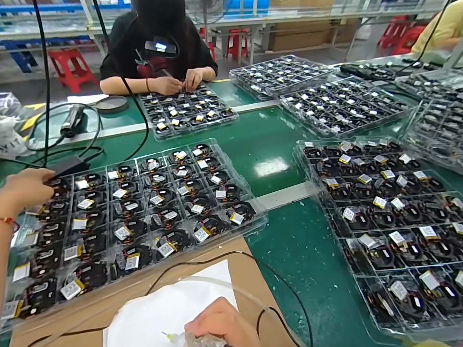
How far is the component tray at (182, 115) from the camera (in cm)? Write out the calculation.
Edges: (147, 120), (230, 106)
Real span ~ 33.8 cm
Span in the image = sqrt((230 - 147)**2 + (120 - 106)**2) = 84 px
Focal length ~ 200 px
Depth = focal length * real span / span in the image = 200 * 33.8 / 84 = 80.5 cm
